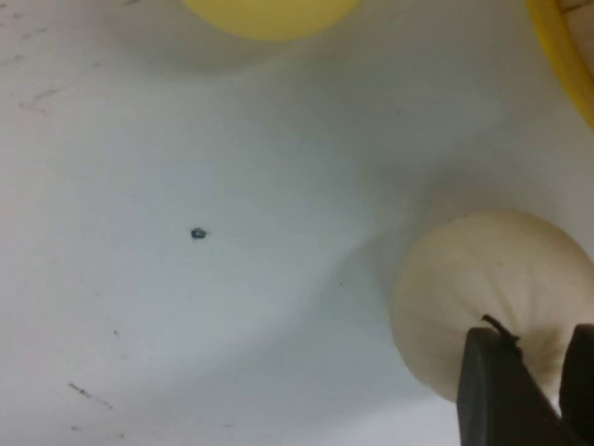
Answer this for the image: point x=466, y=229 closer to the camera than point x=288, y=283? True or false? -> true
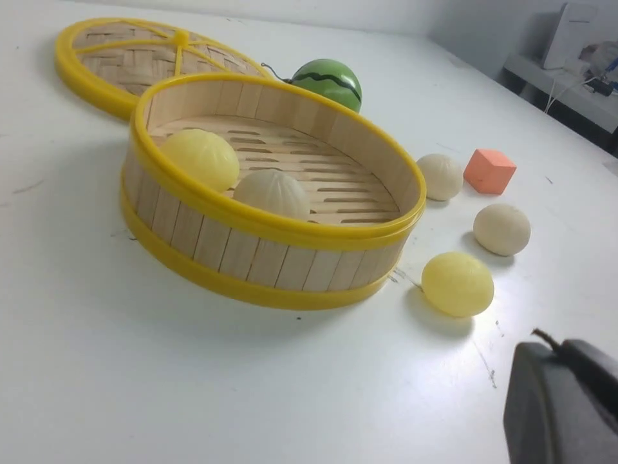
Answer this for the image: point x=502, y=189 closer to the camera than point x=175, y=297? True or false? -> false
